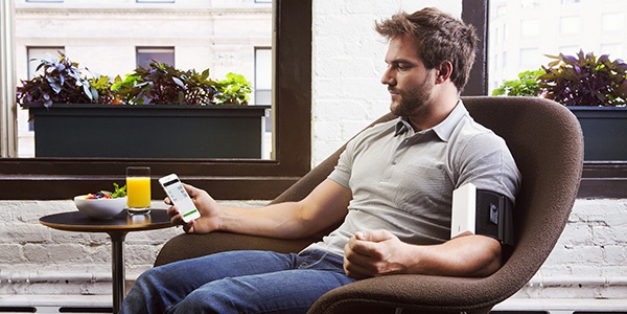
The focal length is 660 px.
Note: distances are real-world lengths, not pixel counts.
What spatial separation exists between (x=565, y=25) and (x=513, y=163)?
4.73 feet

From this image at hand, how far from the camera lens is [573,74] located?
267 centimetres

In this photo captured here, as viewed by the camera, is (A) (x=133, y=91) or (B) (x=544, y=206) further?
(A) (x=133, y=91)

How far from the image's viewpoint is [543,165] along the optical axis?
4.89ft

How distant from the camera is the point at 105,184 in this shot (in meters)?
2.51

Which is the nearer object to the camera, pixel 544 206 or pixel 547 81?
pixel 544 206

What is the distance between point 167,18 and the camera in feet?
9.30

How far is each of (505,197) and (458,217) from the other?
13 cm

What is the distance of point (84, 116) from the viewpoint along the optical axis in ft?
8.68

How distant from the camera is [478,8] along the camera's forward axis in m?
2.53

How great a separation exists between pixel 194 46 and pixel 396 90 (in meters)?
1.46

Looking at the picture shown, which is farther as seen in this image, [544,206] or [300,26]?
[300,26]

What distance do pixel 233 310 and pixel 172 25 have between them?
177 cm

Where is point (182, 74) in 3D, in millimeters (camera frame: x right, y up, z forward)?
(-537, 336, 2709)

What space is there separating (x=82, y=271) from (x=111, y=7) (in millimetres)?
1164

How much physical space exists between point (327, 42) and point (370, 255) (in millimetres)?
1327

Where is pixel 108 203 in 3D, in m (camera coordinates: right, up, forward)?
(-0.59, -0.13, 1.91)

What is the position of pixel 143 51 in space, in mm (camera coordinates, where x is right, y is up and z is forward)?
(-730, 451, 2844)

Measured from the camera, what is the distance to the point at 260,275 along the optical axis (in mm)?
1464

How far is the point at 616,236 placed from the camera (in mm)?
2518

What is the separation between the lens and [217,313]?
1335 millimetres
